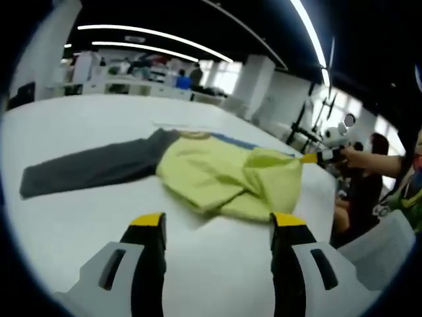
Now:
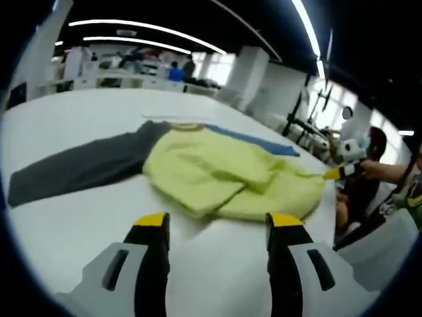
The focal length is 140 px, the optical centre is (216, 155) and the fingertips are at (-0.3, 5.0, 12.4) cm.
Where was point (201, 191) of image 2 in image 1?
[206, 192]
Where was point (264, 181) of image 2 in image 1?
[263, 185]
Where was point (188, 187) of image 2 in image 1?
[195, 188]
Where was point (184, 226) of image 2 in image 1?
[190, 222]
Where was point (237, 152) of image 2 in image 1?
[240, 159]
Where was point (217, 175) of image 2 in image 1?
[221, 179]
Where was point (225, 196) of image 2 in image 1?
[227, 197]
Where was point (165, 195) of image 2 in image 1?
[175, 194]
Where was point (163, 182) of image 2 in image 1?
[173, 183]
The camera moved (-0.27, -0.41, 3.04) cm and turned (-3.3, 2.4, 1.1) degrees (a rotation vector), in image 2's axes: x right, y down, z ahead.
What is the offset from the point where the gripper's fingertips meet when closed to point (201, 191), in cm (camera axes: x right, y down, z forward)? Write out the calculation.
Match in image 1: (206, 192)
Lens distortion: small
With the camera's turn undone = (206, 192) rotated by (3.3, -2.4, -1.1) degrees = (201, 184)
Parallax in y = 184 − 191 = -7 px, too small to triangulate
Depth by eye ≈ 19.7 cm
Right of the camera ≈ -2.2 cm
Down from the camera ≈ 5.3 cm
Offset = (right, down, depth) − fingertips = (-2.2, 5.3, 19.7) − (-0.3, 5.0, 12.4) = (-1.9, 0.3, 7.3) cm
Would the fingertips close on that exact spot? no
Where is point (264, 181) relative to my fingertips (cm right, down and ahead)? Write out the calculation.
Match in image 1: (263, 185)
Lens distortion: small
With the camera's turn undone = (263, 185) rotated by (3.3, -2.4, -1.1) degrees = (257, 175)
Parallax in x = 257 − 264 = -7 px, too small to triangulate
Depth by eye ≈ 24.6 cm
Right of the camera ≈ 8.9 cm
Down from the camera ≈ 4.8 cm
Offset = (right, down, depth) − fingertips = (8.9, 4.8, 24.6) − (-0.3, 5.0, 12.4) = (9.2, -0.2, 12.2) cm
Would the fingertips close on that exact spot? no
